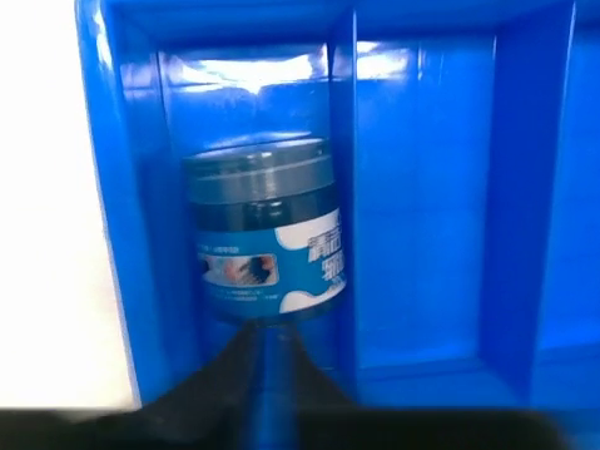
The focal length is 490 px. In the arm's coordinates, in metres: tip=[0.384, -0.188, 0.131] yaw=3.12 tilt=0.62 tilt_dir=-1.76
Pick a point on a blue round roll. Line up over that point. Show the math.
Blue round roll: pixel (266, 240)
Going straight down, the gripper lands at: (260, 284)
Error right in the picture ≈ 0.003 m
Error up in the picture ≈ 0.018 m
Picture right, in the arm's axes = (cos(yaw), sin(yaw)) = (cos(3.12), sin(3.12)) = (-1.000, 0.022)
Picture up, in the arm's axes = (-sin(yaw), cos(yaw)) = (-0.022, -1.000)
Move = error right × picture right + error up × picture up = 0.003 × (-1.000, 0.022) + 0.018 × (-0.022, -1.000) = (-0.003, -0.018) m
Target = tip + move = (0.384, -0.188) + (-0.003, -0.018) = (0.381, -0.206) m
Distance to move = √((-0.003)² + (-0.018)²) = 0.018 m
Lined up before the move (within 0.02 m)? 0.018 < 0.02, so yes
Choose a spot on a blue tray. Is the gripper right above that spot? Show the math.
Blue tray: pixel (115, 221)
Going straight down, the gripper lands at: (260, 284)
Error right in the picture ≈ -0.051 m
Error up in the picture ≈ 0.028 m
Picture right, in the arm's axes = (cos(yaw), sin(yaw)) = (cos(3.12), sin(3.12)) = (-1.000, 0.022)
Picture up, in the arm's axes = (-sin(yaw), cos(yaw)) = (-0.022, -1.000)
Move = error right × picture right + error up × picture up = -0.051 × (-1.000, 0.022) + 0.028 × (-0.022, -1.000) = (0.050, -0.029) m
Target = tip + move = (0.384, -0.188) + (0.050, -0.029) = (0.434, -0.217) m
Distance to move = √(0.050² + (-0.029)²) = 0.058 m
Lined up (within 0.02 m)? 0.058 ≥ 0.02, so no
